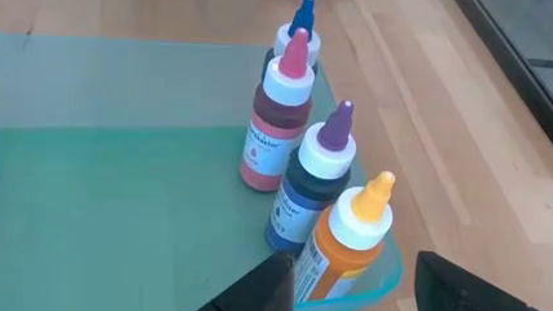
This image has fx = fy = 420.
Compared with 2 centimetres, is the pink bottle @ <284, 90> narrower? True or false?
False.
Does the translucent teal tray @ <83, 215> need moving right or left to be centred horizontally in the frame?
right
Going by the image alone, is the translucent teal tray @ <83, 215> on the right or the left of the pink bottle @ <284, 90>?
left
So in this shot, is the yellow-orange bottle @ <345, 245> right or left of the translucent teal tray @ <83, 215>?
right
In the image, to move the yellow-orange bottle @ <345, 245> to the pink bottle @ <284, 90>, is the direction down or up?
up
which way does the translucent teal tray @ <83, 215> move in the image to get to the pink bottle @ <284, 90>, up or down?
up
